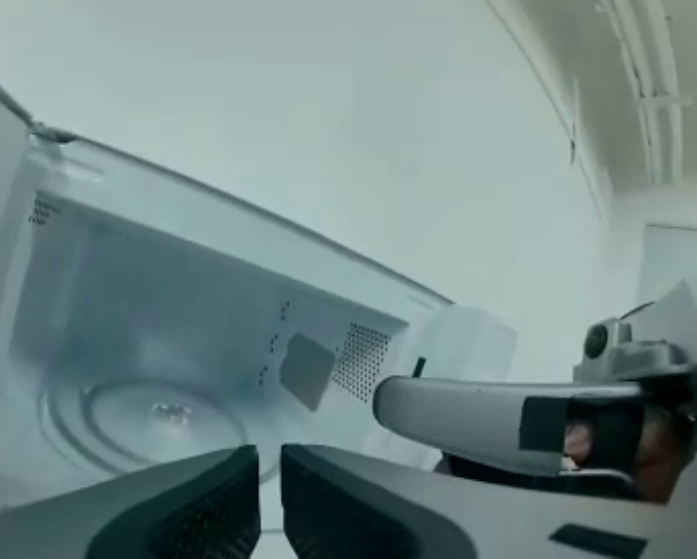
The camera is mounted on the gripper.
Operator: The turntable plate at [139, 407] or point [13, 127], farther from camera? Return JSON.
Robot: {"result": "turntable plate at [139, 407]"}
Operator: Compare point [106, 205] with point [455, 366]: which one is closer to the camera? Return JSON.
Robot: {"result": "point [106, 205]"}
Operator: what is the distance from camera to point [406, 451] minus the distance to point [1, 141]
(Unit: inches) No need to be exact. Return JSON.
Robot: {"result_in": 8}
Operator: I'm trying to tell which is farther from the camera, point [94, 172] or point [92, 378]. Return JSON.
Robot: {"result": "point [92, 378]"}
